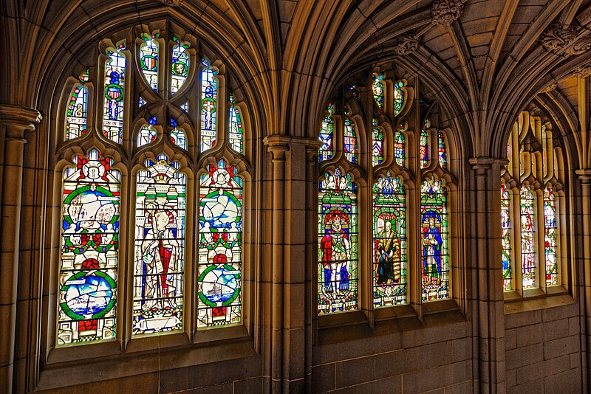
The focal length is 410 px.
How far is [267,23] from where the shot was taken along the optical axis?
4434 mm

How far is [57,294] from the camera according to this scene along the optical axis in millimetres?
3938

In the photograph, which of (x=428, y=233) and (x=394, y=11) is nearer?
(x=394, y=11)

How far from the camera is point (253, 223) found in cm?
479

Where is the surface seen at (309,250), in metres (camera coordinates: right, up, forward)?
(0.16, -0.62, 4.74)

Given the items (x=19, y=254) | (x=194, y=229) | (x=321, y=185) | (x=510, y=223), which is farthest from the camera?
(x=510, y=223)

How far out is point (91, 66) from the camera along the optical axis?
4211 mm

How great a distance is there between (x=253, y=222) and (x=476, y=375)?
13.5 ft

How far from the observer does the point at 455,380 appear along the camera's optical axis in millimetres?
5906

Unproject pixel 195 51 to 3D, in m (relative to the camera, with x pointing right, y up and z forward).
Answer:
(-1.13, 1.65, 4.65)

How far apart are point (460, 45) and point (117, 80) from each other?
4.43 metres

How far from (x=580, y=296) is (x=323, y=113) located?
5846mm

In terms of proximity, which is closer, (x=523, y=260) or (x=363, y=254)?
(x=363, y=254)

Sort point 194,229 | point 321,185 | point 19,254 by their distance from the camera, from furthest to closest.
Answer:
point 321,185, point 194,229, point 19,254

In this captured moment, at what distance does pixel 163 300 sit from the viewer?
4395 millimetres

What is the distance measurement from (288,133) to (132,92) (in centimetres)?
172

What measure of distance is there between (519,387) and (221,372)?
16.0ft

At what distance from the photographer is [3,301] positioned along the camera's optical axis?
11.6 feet

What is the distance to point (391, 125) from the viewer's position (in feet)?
19.2

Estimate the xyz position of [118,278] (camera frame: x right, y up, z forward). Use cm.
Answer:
(-179, -83, 418)

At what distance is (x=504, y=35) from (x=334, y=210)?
3211 mm

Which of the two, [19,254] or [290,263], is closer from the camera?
[19,254]

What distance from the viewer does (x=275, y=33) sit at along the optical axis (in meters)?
4.52
